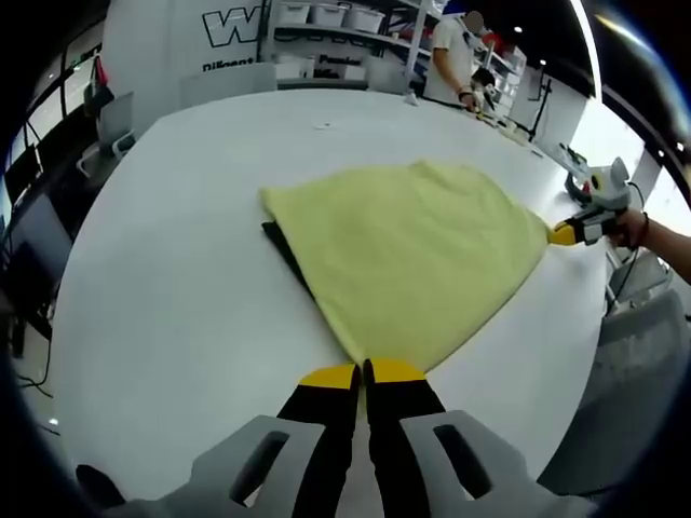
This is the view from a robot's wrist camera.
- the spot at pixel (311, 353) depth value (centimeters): 13.1
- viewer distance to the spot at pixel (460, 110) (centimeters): 116.2
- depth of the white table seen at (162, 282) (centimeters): 14.1
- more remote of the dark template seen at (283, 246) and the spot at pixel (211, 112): spot at pixel (211, 112)
